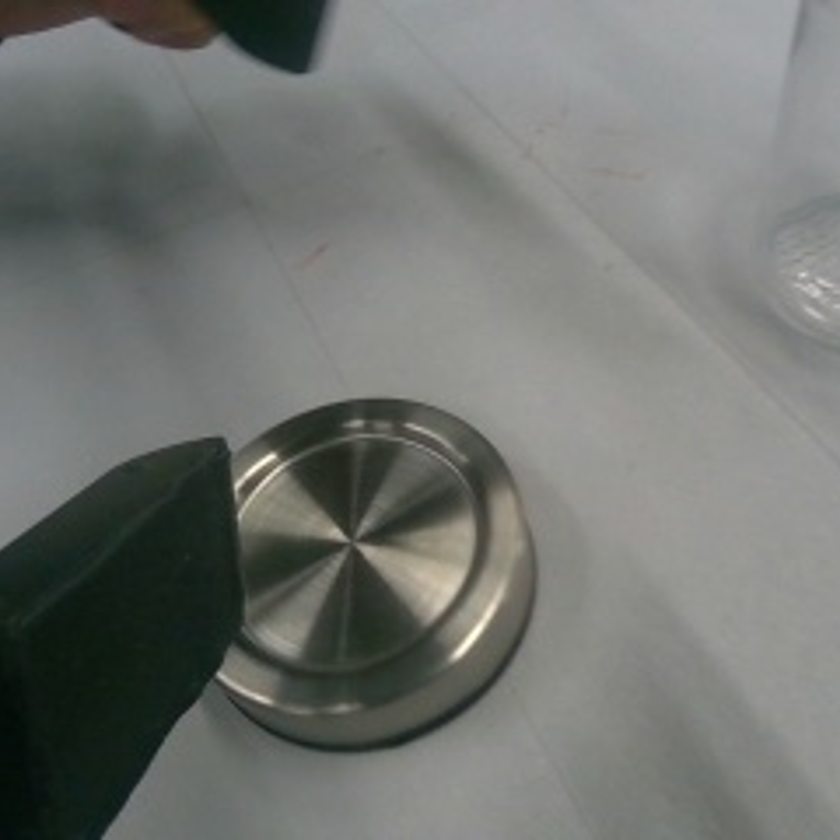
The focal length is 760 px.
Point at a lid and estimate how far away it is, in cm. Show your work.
Pixel: (376, 565)
Opposite edges: (368, 746), (391, 401)
Span in pixels = √((391 - 368)² + (746 - 401)²) = 346 px
True span ≈ 7.3 cm
Distance = focal length × true span / span in pixels = 760 × 7.3 / 346 = 16.0 cm
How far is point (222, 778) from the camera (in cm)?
14.5
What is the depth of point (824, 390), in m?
0.192
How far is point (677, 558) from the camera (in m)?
0.167
